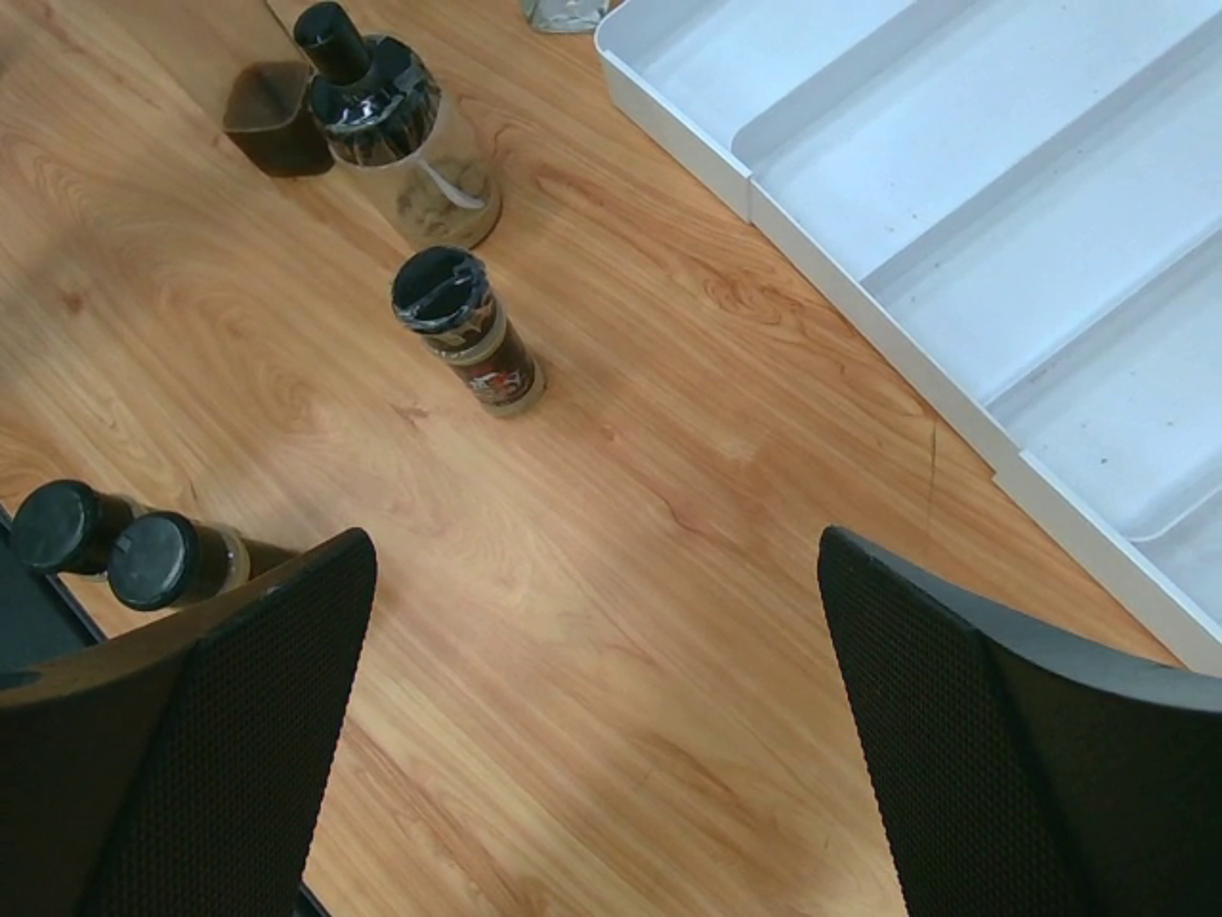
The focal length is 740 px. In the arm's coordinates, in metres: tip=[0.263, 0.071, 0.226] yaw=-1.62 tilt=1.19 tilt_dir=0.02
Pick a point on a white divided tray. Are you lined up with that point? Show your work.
White divided tray: pixel (990, 172)
Spot straight below the gripper: (676, 639)
Offset right in the image ≈ 0.171 m
Offset up in the image ≈ 0.231 m
Image right, in the arm's axes = (cos(yaw), sin(yaw)) = (cos(-1.62), sin(-1.62)) = (-0.049, -0.999)
Image up, in the arm's axes = (-sin(yaw), cos(yaw)) = (0.999, -0.049)
Move = offset right * image right + offset up * image up = 0.171 * (-0.049, -0.999) + 0.231 * (0.999, -0.049) = (0.222, -0.182) m
Target = tip + move = (0.263, 0.071) + (0.222, -0.182) = (0.485, -0.111) m
Distance to move = sqrt(0.222^2 + (-0.182)^2) = 0.287 m
Lined up (within 0.02 m)? 0.287 >= 0.02, so no
